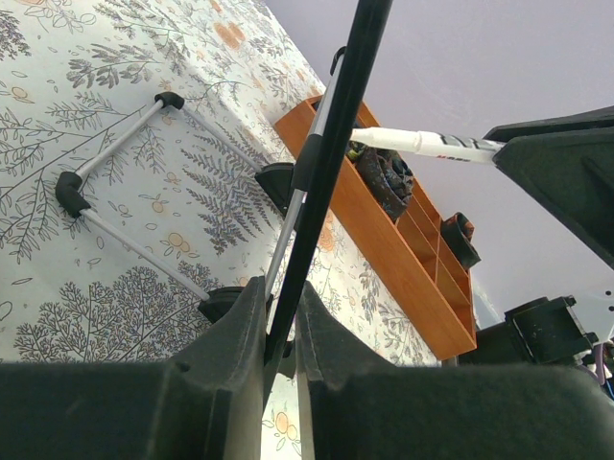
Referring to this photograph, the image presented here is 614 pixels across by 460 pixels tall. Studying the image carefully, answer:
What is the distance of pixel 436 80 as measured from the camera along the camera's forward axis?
2.442ft

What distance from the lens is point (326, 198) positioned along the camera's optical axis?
10.2 cm

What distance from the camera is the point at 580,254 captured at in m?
0.807

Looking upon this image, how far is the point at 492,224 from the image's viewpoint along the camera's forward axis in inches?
32.41

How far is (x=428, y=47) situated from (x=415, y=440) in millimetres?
799

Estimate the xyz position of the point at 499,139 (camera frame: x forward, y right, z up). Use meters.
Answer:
(0.193, 0.088, 0.042)

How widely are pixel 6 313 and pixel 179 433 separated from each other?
17.7cm

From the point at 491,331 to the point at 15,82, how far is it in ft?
1.984

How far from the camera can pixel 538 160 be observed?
182 mm

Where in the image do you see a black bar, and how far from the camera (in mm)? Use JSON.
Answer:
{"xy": [332, 144], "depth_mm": 95}

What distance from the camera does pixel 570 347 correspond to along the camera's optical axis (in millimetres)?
505

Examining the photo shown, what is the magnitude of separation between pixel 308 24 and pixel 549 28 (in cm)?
39.9

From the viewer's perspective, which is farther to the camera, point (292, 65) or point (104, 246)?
point (292, 65)

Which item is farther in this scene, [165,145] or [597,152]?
[165,145]

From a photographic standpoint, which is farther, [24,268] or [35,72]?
[35,72]

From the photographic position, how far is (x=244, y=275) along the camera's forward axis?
1.018 feet

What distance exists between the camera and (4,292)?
17.5 centimetres

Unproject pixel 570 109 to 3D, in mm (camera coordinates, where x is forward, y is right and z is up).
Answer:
(712, 444, 204)
